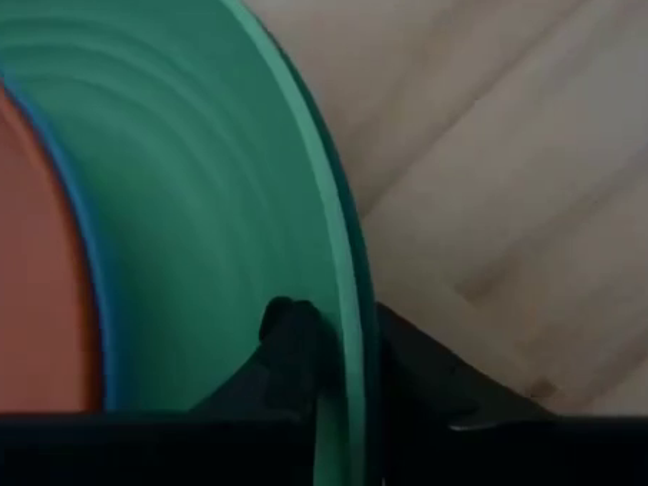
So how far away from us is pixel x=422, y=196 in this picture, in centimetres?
12.7 cm
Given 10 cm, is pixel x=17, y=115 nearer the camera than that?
No
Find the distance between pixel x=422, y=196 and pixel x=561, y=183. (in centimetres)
3.5 cm
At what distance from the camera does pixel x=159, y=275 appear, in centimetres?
13.0 cm
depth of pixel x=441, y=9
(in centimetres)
13.2 cm
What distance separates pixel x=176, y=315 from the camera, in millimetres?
128 mm
